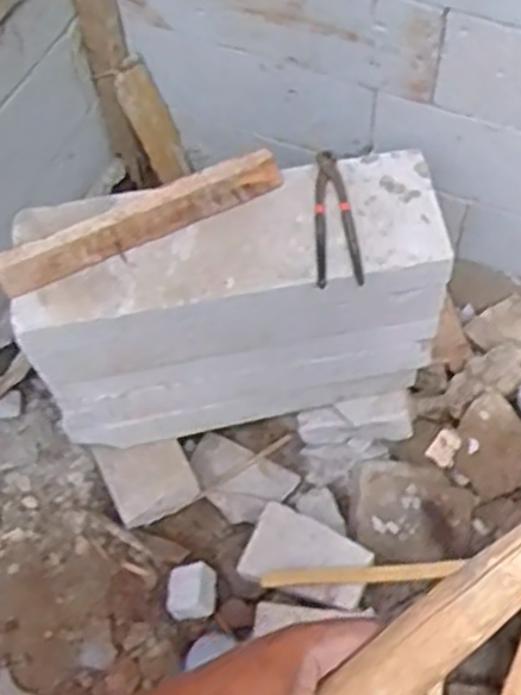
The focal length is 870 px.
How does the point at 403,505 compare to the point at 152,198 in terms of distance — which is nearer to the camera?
the point at 152,198

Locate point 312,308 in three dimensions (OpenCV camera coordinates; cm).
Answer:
(7.3, -5.6, 121.7)

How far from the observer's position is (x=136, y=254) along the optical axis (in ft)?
3.935

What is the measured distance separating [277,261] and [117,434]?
18.96 inches

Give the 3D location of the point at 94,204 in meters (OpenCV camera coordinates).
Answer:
(-0.238, -0.208, 1.262)

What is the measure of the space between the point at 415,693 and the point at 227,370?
0.959 meters

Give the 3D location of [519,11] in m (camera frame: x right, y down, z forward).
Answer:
(0.348, -0.452, 1.107)

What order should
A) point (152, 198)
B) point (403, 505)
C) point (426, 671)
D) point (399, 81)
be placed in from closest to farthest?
point (426, 671) < point (152, 198) < point (399, 81) < point (403, 505)

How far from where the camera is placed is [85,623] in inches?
59.84

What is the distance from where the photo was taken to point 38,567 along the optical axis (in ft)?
5.061

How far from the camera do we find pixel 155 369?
4.393 feet

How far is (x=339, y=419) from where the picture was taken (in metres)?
1.580

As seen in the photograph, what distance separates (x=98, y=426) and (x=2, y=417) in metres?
0.261

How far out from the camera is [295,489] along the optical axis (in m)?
1.614

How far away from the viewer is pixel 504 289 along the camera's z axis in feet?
5.411

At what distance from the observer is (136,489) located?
1514mm

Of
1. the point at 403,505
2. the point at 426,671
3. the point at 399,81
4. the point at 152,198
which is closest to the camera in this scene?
the point at 426,671

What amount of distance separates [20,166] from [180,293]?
1.406ft

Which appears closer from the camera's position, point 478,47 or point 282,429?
point 478,47

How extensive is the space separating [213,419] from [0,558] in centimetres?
41.1

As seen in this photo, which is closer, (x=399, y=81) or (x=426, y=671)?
(x=426, y=671)

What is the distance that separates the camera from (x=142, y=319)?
1.183m

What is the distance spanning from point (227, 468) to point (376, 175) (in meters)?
0.649
